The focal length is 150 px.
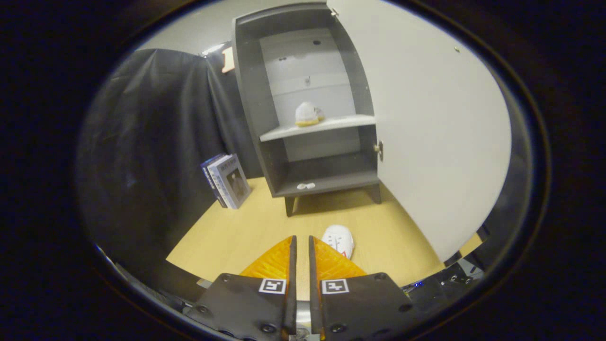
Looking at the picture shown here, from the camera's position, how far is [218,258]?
1.316 ft

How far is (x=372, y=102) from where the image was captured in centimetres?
34.7

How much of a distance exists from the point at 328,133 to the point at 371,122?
297mm

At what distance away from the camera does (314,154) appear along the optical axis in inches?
28.08

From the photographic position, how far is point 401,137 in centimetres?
27.2

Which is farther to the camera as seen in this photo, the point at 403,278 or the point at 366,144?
the point at 366,144

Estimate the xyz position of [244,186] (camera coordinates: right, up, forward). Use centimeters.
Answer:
(-31.7, -5.9, 74.2)

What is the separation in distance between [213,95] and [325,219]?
0.98 m

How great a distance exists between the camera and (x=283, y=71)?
0.52 m

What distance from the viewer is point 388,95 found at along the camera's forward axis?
0.26 meters

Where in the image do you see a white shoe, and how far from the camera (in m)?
[339,238], 0.351 m

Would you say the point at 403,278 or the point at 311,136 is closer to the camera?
the point at 403,278

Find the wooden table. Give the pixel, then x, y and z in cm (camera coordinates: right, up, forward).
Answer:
[227,237], at (-30.7, -26.7, 50.1)

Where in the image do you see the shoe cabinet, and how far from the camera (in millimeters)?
[303, 99], 585 millimeters

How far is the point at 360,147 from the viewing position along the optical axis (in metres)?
0.68

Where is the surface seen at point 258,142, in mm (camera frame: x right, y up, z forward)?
(-134, 110, 407)

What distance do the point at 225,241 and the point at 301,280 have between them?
1.112 ft

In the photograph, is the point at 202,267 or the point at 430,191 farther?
the point at 202,267

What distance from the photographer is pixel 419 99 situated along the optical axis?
172 millimetres

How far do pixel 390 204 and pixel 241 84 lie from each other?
0.64 meters
